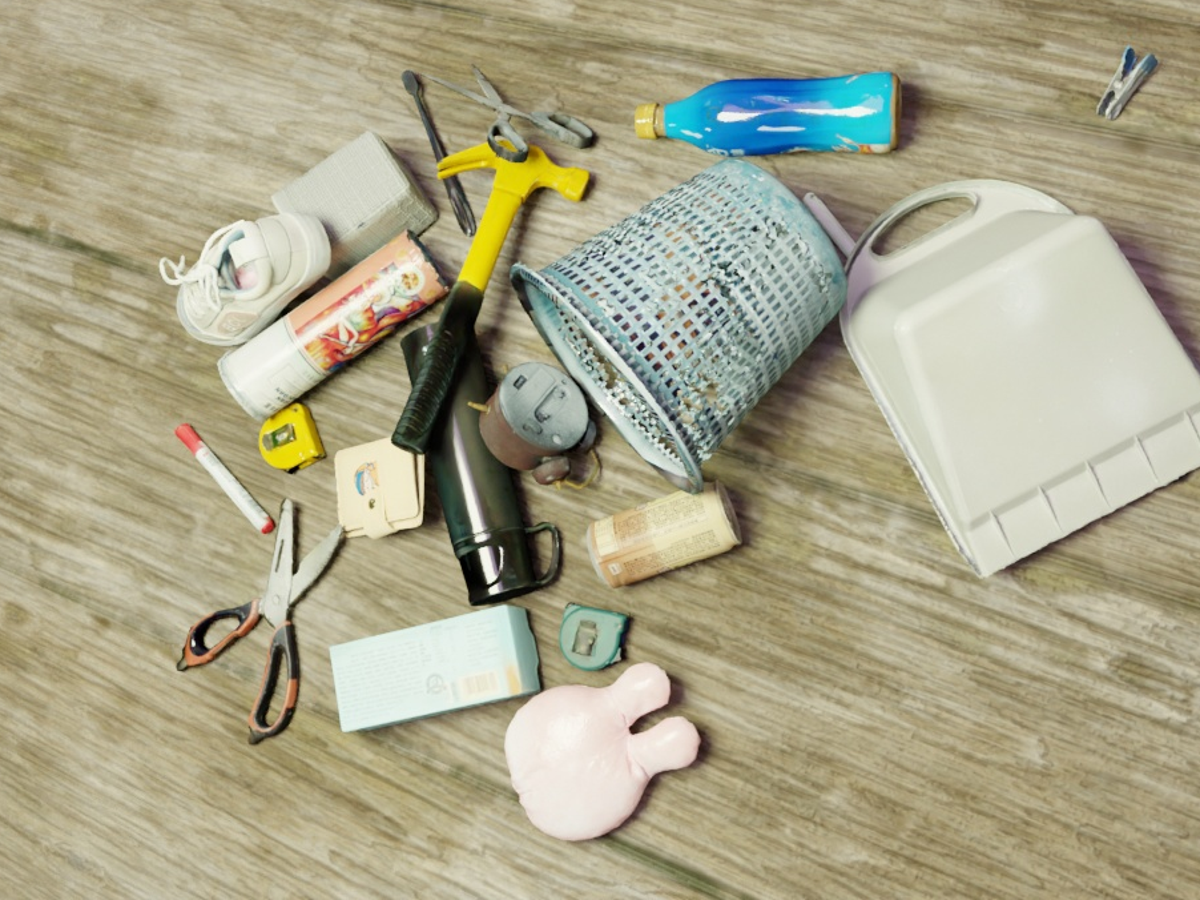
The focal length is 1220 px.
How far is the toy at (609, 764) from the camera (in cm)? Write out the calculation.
Edges: (527, 816), (694, 725)
True size across the line of sight ≈ 15.3 cm
Size in the image = √((694 − 527)² + (816 − 725)²) = 190 px
Distance from the camera = focal length × true size / size in the image = 1220 × 15.3 / 190 = 98.2 cm
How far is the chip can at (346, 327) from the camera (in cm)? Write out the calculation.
Edges: (232, 396), (433, 259)
True size across the line of sight ≈ 22.2 cm
Size in the image = √((433 − 232)² + (396 − 259)²) = 243 px
Distance from the camera = focal length × true size / size in the image = 1220 × 22.2 / 243 = 111.5 cm
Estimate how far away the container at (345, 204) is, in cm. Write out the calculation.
Edges: (327, 276), (433, 204)
True size across the line of sight ≈ 11.9 cm
Size in the image = √((433 − 327)² + (276 − 204)²) = 128 px
Distance from the camera = focal length × true size / size in the image = 1220 × 11.9 / 128 = 113.4 cm
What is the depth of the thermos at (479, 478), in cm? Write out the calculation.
Edges: (433, 324), (519, 596)
True size across the line of sight ≈ 24.8 cm
Size in the image = √((519 − 433)² + (596 − 324)²) = 285 px
Distance from the camera = focal length × true size / size in the image = 1220 × 24.8 / 285 = 106.2 cm
